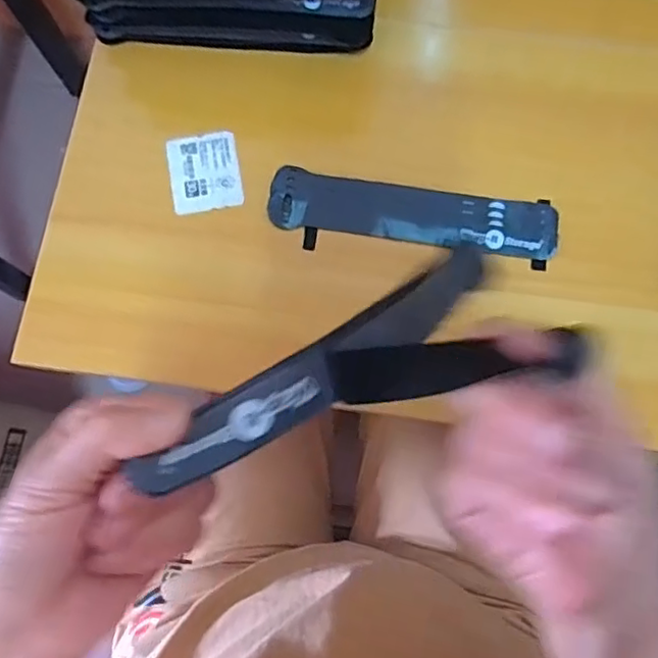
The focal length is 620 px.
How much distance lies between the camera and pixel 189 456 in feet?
0.685

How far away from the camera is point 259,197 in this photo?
44.6 centimetres

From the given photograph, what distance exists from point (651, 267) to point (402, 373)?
0.303m

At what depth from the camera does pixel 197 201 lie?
0.445 meters

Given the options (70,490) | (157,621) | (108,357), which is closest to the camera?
(70,490)

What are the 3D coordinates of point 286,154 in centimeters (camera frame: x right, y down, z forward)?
(-3.1, -12.9, 46.2)

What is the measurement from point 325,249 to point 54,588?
0.284 metres

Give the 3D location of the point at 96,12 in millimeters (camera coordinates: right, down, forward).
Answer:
(-162, -220, 443)

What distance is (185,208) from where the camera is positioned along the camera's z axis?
17.45 inches

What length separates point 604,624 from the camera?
212 millimetres

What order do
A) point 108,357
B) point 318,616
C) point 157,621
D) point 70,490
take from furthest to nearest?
point 157,621 > point 108,357 > point 318,616 > point 70,490

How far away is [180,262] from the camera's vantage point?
0.434 meters

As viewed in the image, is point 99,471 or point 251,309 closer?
point 99,471

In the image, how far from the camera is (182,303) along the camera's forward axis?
42.4 centimetres

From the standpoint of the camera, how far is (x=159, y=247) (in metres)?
0.437

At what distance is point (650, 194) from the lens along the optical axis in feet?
1.470

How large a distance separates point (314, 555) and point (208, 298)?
0.638 ft

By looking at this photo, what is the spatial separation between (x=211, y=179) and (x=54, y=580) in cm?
30.8

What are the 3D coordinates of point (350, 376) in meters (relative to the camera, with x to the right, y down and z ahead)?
(0.008, 0.017, 0.221)

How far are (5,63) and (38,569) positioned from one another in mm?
1097

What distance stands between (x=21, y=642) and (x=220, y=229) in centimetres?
28.7

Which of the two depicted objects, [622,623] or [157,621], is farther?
[157,621]

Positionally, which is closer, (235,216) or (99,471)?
(99,471)
